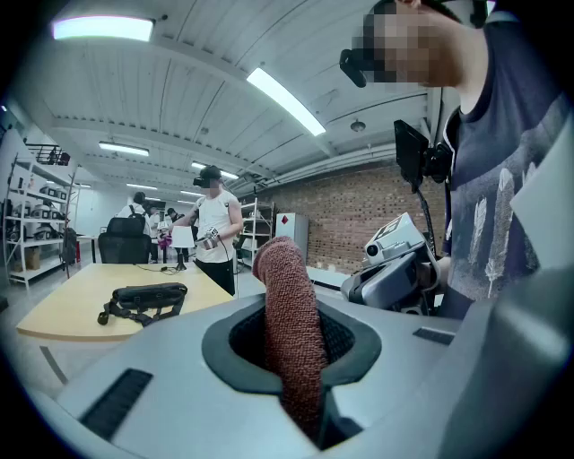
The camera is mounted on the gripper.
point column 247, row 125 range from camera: 2.02 m
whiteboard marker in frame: 0
